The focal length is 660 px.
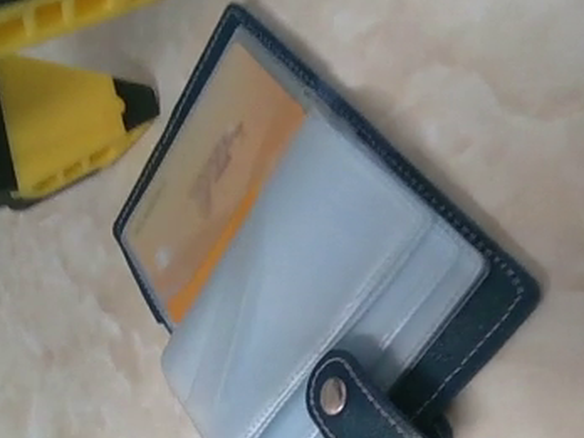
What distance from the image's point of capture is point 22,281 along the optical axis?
345mm

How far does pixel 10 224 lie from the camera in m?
0.366

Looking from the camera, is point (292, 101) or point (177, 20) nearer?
point (292, 101)

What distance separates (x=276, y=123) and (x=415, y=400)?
9.9cm

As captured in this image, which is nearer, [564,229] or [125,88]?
[564,229]

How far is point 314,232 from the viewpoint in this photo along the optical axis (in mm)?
184

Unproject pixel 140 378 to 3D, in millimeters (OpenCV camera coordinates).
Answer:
(-58, 62, 257)

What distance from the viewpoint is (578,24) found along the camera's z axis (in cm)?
15.7

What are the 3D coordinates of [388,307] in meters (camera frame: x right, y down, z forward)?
(0.025, 0.023, 0.168)

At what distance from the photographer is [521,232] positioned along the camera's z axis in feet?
0.511

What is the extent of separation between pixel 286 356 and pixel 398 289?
3.8 centimetres

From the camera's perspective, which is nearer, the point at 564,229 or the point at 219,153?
the point at 564,229

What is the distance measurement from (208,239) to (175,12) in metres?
0.111

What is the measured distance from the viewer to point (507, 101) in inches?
6.56

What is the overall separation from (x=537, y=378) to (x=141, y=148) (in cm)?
19.4

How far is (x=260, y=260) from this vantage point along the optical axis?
0.635ft

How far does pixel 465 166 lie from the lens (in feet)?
0.562

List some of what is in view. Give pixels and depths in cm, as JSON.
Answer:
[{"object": "card holder", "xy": [336, 326], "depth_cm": 17.4}]
